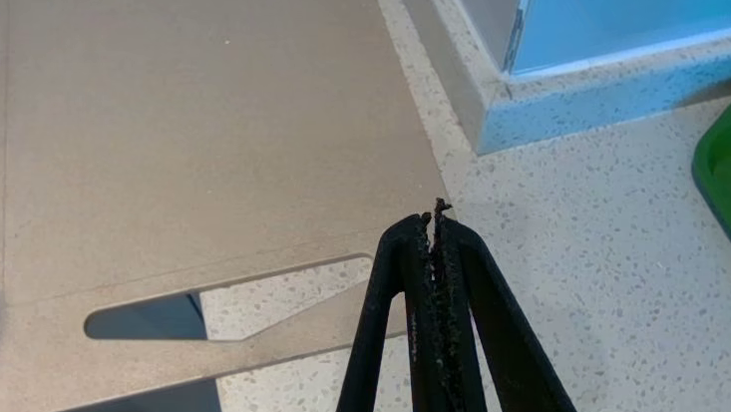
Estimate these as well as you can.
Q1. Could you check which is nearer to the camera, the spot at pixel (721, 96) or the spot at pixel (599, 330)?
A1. The spot at pixel (599, 330)

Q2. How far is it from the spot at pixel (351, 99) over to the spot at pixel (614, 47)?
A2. ~15 cm

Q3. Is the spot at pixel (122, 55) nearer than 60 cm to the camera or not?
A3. Yes

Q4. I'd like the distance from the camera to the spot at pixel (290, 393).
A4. ~30 cm

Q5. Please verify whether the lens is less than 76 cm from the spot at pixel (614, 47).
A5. Yes

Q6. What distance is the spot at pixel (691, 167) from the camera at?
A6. ~37 cm

